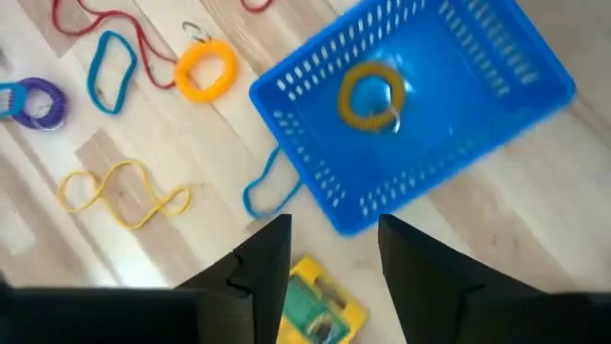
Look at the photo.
**distance gripper fingertips→the slotted blue bin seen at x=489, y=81 (cm)?**
Approx. 18.1 centimeters.

**distance gripper fingertips→the purple coil (cm)?**
Approx. 30.8 centimeters.

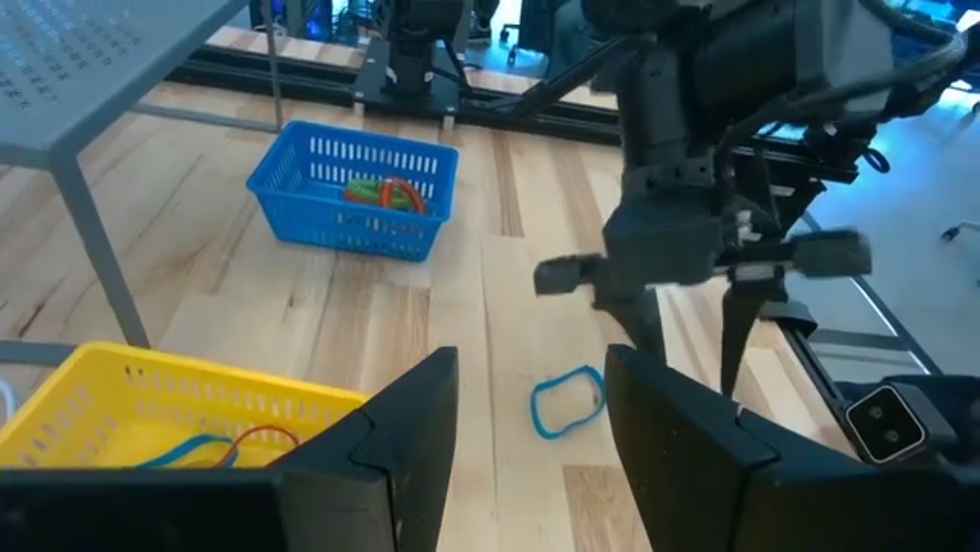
**distance gripper fingertips→the yellow bin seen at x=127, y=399 (cm)?**
Approx. 26.5 centimeters.

